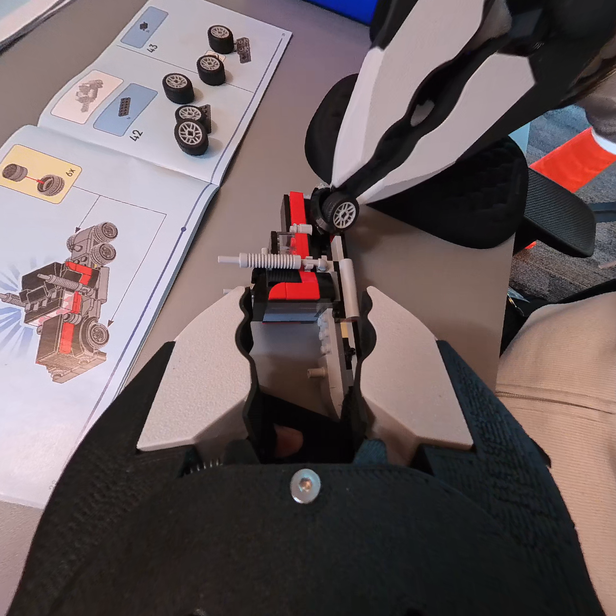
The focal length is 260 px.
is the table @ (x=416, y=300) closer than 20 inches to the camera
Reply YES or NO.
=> YES.
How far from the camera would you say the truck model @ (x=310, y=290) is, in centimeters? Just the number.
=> 12.2
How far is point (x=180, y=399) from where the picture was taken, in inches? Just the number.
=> 2.8
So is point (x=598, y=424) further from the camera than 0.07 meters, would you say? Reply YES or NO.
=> YES.
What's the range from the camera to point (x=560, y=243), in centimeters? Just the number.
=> 34.1
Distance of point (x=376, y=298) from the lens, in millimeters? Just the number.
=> 113
